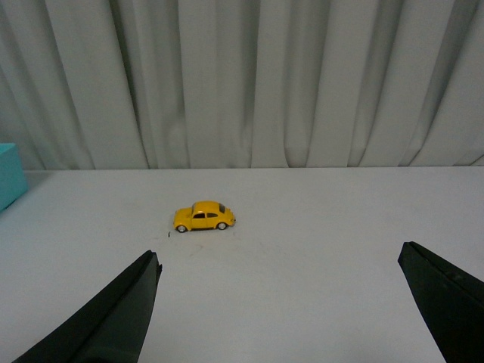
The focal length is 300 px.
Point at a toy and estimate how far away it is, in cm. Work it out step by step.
Pixel: (207, 215)
Edge pixels: (174, 218), (232, 213)
Size in the image = √((232 - 174)² + (218 - 213)²) = 58 px
Real size ≈ 9.6 cm
Depth = focal length × real size / size in the image = 300 × 9.6 / 58 = 49.7 cm
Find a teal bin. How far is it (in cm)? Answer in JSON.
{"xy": [12, 178], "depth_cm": 57.1}
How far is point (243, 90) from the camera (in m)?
0.575
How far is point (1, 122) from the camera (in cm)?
60.0
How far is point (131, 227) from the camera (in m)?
0.518
